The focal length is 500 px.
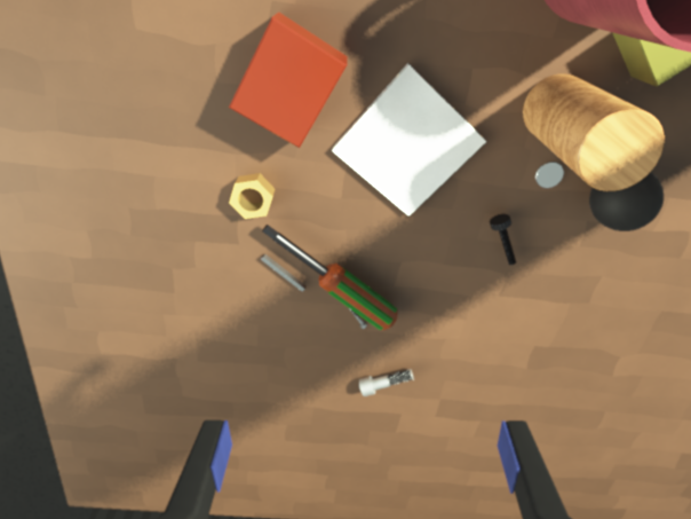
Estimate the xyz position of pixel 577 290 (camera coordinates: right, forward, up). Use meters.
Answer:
(0.180, 0.388, -0.024)

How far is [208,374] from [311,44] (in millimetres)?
286

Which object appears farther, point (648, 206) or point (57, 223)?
point (57, 223)

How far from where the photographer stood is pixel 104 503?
0.52m

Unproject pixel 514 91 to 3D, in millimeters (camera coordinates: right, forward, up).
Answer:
(105, 313, 105)

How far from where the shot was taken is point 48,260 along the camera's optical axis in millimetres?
375

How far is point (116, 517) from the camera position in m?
0.61

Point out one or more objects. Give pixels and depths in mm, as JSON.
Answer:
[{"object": "coin", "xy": [549, 174], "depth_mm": 338}, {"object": "cylinder", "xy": [594, 132], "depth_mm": 236}, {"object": "screwdriver", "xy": [343, 285], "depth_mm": 361}, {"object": "nut", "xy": [244, 204], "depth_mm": 344}, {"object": "tile", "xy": [408, 141], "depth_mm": 323}, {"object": "block", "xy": [288, 80], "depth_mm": 280}]

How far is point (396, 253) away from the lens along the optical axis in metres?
0.37

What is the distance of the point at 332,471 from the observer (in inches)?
19.58

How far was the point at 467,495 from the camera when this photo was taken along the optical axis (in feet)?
1.70

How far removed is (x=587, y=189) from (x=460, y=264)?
101mm

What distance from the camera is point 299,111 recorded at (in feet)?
0.94

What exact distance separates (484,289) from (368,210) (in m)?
0.11

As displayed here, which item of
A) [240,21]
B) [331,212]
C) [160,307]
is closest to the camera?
[240,21]

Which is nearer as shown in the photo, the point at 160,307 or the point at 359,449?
the point at 160,307

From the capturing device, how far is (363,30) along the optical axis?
29.6 centimetres

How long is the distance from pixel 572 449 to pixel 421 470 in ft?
0.48
